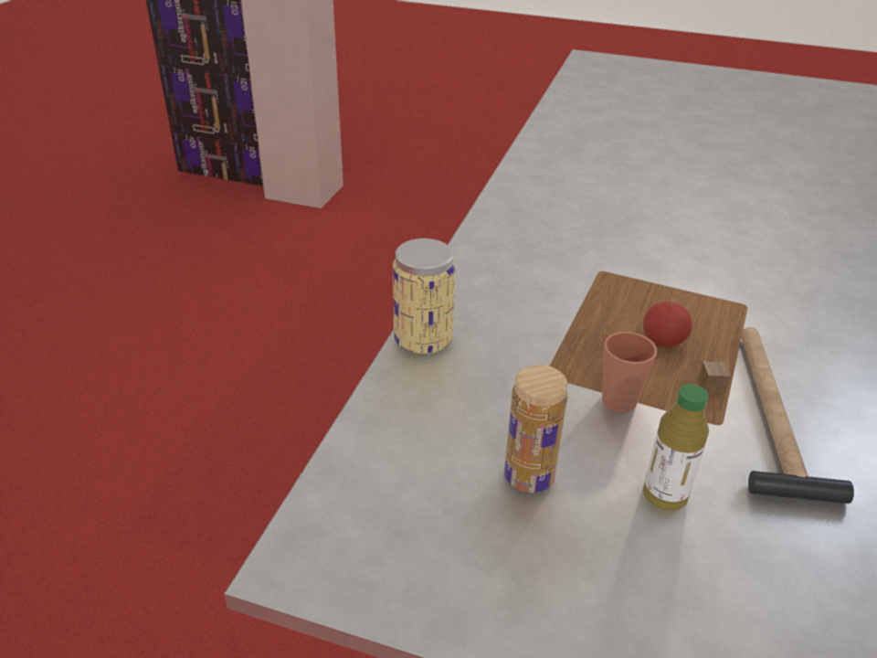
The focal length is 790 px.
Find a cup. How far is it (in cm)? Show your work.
Position in the image: (623, 373)
Endpoints: (627, 411), (631, 331)
Span in pixels = sqrt((631 - 627)**2 + (411 - 331)**2) = 80 px
Physical span ~ 10.4 cm
Distance = focal length * physical span / span in pixels = 790 * 10.4 / 80 = 102.7 cm
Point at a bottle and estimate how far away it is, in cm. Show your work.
Position in the image: (678, 450)
Endpoints: (655, 440), (702, 453)
Span in pixels = sqrt((702 - 655)**2 + (453 - 440)**2) = 49 px
Physical span ~ 5.0 cm
Distance = focal length * physical span / span in pixels = 790 * 5.0 / 49 = 80.6 cm
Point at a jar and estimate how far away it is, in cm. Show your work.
Position in the image: (423, 295)
Endpoints: (424, 238), (424, 353)
Span in pixels = 353 - 238 = 115 px
Physical span ~ 16.1 cm
Distance = focal length * physical span / span in pixels = 790 * 16.1 / 115 = 110.6 cm
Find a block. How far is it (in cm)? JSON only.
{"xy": [714, 376], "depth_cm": 105.3}
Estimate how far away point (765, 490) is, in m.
0.908
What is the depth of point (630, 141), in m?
1.766
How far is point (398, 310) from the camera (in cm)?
109.4
